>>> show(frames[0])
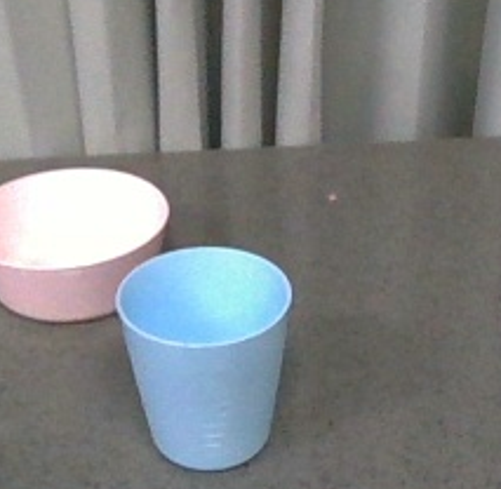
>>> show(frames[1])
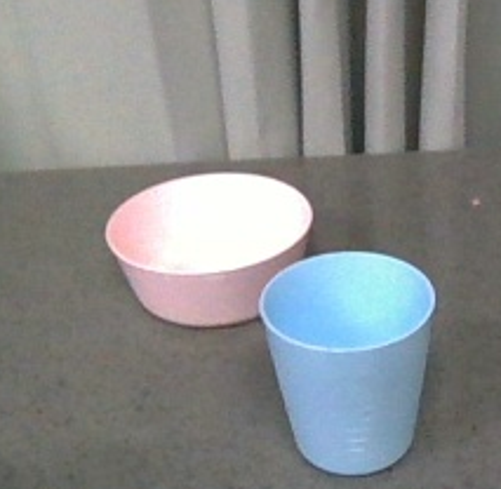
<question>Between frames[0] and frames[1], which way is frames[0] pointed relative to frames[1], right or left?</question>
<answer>Right.</answer>
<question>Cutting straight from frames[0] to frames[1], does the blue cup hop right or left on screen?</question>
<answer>Right.</answer>
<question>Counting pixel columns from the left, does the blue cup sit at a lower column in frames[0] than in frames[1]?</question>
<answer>Yes.</answer>
